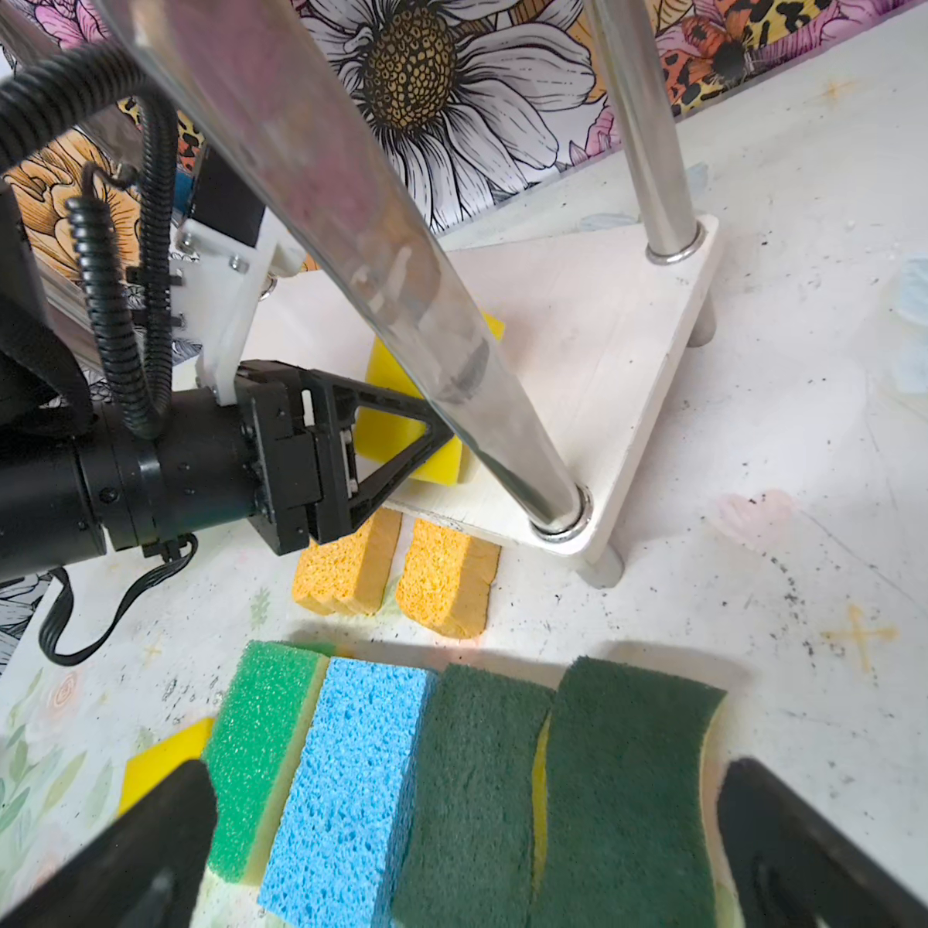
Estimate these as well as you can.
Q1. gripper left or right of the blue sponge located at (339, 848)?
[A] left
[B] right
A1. B

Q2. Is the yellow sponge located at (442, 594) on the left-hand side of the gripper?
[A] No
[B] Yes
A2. B

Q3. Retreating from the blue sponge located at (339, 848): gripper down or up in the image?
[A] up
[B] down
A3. A

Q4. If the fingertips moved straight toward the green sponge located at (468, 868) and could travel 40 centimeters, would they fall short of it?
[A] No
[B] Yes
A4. A

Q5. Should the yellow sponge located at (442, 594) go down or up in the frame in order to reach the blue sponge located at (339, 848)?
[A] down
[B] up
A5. A

